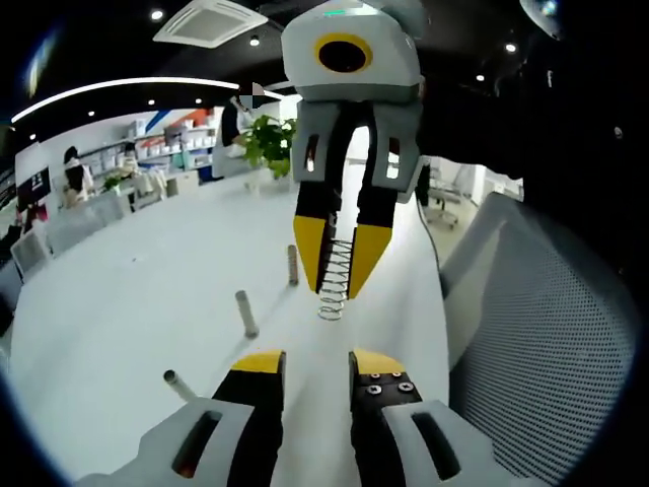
(1) I'd like the distance from the camera to point <291, 283>.
Solution: 0.3 m
(2) Say the depth of point <270, 86>.
Solution: 3.9 m
(3) the depth at point <153, 176>?
Solution: 2.0 m
(4) Estimate the camera's range to point <333, 358>.
Solution: 0.2 m
(5) I need to know: is point <490, 179> nearer the camera than point <354, 90> is?
Solution: No
(6) In the actual world, point <490, 179> is how far from point <291, 283>?
Solution: 4.2 m
(7) Estimate the camera's range to point <442, 198>.
Solution: 3.2 m
